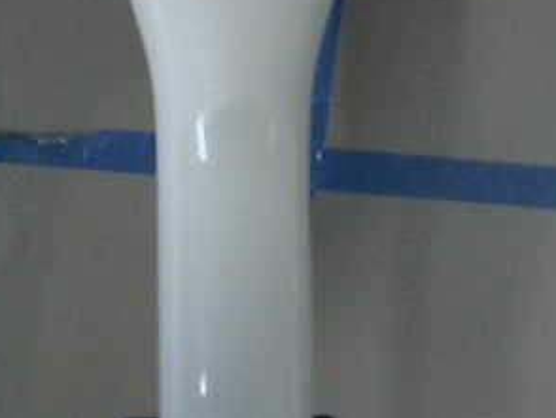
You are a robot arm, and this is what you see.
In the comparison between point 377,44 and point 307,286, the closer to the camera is point 307,286.
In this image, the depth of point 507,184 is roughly 8.1 inches.
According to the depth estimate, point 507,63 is 7.7 inches from the camera.
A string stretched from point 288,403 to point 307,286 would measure 0.7 inches.
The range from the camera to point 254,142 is 4.8 inches.
